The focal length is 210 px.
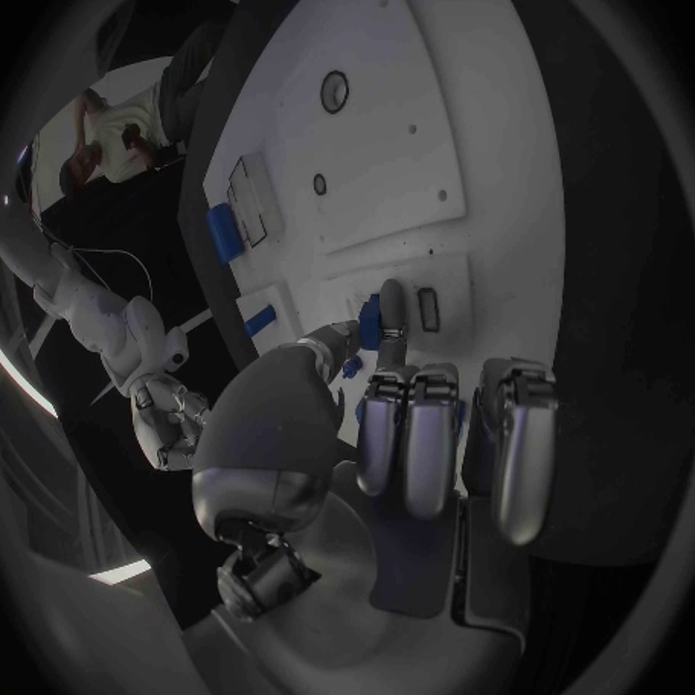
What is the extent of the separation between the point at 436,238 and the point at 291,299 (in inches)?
6.31

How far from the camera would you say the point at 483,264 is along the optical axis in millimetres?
95

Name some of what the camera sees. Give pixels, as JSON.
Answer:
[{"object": "small blue peg", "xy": [371, 333]}]

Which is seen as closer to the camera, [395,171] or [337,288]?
[395,171]

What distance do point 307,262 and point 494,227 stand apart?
0.490ft

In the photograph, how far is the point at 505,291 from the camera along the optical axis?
93mm

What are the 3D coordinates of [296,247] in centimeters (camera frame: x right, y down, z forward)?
(-4.8, -7.4, 18.1)

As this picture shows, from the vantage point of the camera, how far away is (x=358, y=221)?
0.122 meters

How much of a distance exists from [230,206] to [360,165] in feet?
0.657

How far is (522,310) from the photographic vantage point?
0.090 metres

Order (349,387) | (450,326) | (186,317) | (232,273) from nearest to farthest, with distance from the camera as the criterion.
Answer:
(450,326)
(349,387)
(232,273)
(186,317)

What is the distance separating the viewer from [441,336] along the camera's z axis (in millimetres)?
123

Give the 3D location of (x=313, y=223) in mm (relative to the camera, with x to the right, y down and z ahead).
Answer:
(-26, -75, 146)

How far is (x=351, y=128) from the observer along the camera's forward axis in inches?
3.76

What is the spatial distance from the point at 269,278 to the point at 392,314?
0.566ft

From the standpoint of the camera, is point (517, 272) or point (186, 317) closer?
point (517, 272)

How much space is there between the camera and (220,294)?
1.310ft

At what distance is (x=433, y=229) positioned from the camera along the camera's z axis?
0.104 m
